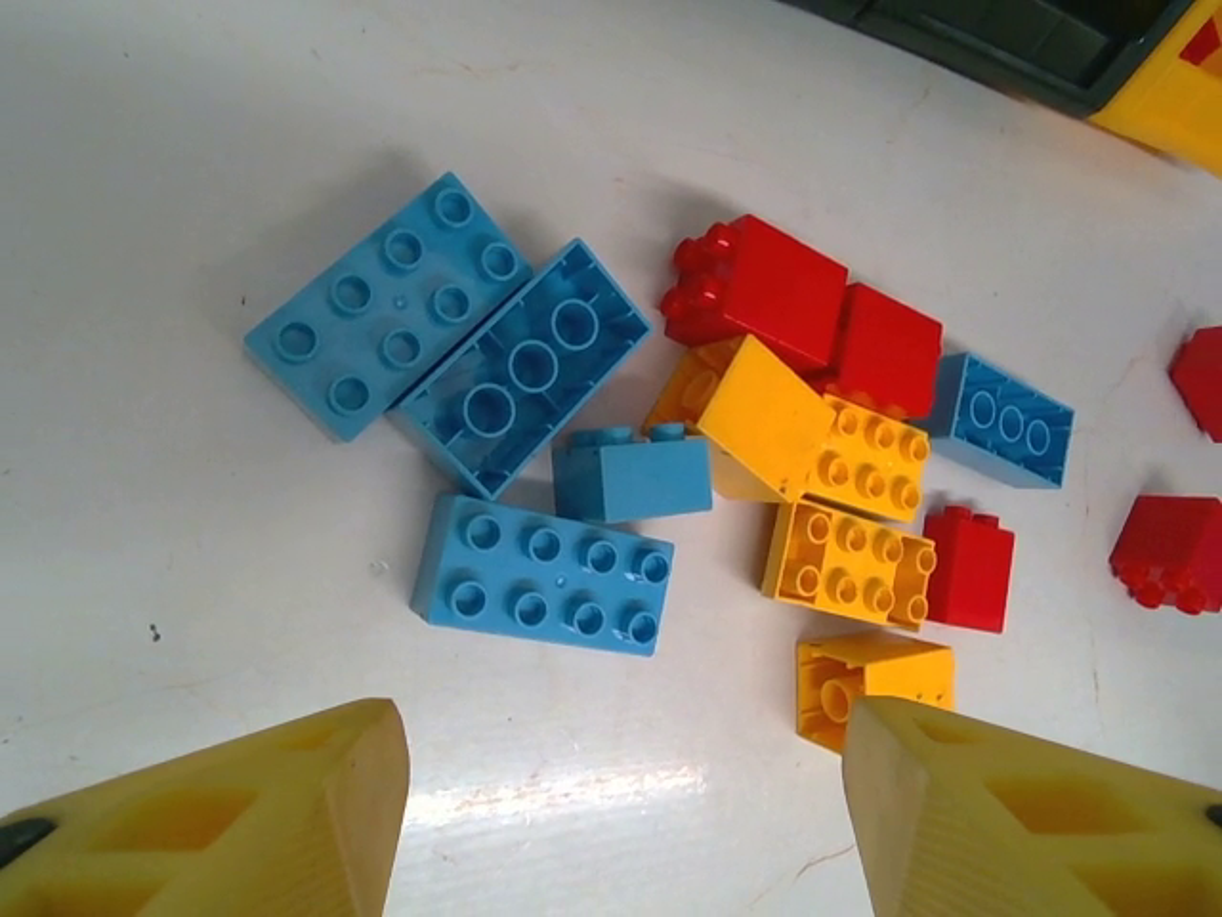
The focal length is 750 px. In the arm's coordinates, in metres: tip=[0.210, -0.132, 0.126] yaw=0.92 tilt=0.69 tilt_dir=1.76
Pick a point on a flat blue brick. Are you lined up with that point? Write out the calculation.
Flat blue brick: pixel (547, 574)
Going straight down, the gripper lands at: (431, 624)
Offset right in the image ≈ 0.030 m
Offset up in the image ≈ 0.010 m
Image right, in the arm's axes = (cos(yaw), sin(yaw)) = (cos(0.92), sin(0.92)) = (0.606, 0.796)
Image up, in the arm's axes = (-sin(yaw), cos(yaw)) = (-0.796, 0.606)
Move = offset right · image right + offset up · image up = 0.030 · (0.606, 0.796) + 0.010 · (-0.796, 0.606) = (0.010, 0.030) m
Target = tip + move = (0.210, -0.132) + (0.010, 0.030) = (0.220, -0.102) m
Distance to move = √(0.010² + 0.030²) = 0.032 m
Lined up (within 0.02 m)? 0.032 ≥ 0.02, so no
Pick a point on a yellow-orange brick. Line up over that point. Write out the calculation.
Yellow-orange brick: pixel (871, 679)
Going straight down, the gripper lands at: (431, 624)
Offset right in the image ≈ 0.129 m
Offset up in the image ≈ -0.027 m
Image right, in the arm's axes = (cos(yaw), sin(yaw)) = (cos(0.92), sin(0.92)) = (0.606, 0.796)
Image up, in the arm's axes = (-sin(yaw), cos(yaw)) = (-0.796, 0.606)
Move = offset right · image right + offset up · image up = 0.129 · (0.606, 0.796) + (-0.027) · (-0.796, 0.606) = (0.100, 0.086) m
Target = tip + move = (0.210, -0.132) + (0.100, 0.086) = (0.310, -0.046) m
Distance to move = √(0.100² + 0.086²) = 0.132 m
Lined up before the move (within 0.02 m)? 0.132 ≥ 0.02, so no
